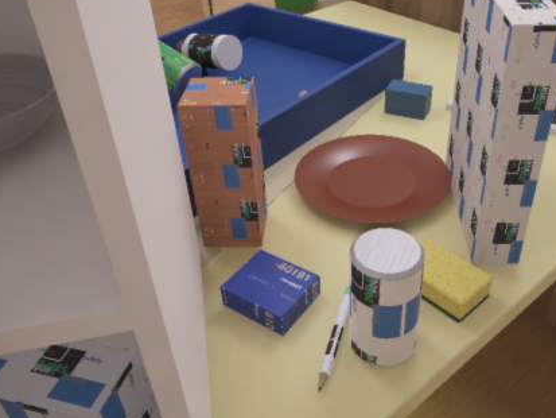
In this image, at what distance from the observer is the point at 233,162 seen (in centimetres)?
61.3

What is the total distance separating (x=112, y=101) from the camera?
0.816 ft

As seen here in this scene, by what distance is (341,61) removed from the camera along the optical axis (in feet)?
3.62

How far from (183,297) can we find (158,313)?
0.12m

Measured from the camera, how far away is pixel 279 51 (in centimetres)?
116.3

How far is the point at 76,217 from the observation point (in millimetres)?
366

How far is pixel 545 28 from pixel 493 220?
0.21 metres

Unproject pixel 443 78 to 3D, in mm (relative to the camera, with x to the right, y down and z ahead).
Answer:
(311, -244, 1023)

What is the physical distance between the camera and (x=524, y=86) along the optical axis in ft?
1.63

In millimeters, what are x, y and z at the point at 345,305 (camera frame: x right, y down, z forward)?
(71, 100, 590)

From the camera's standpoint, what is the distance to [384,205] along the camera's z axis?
72.5 cm

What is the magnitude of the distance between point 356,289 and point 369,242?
0.04 meters

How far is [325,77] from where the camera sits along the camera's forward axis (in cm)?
104.9

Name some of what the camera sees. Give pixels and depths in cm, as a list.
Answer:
- can (385,295): 47.7 cm
- box (502,107): 51.0 cm
- pen (334,339): 55.7 cm
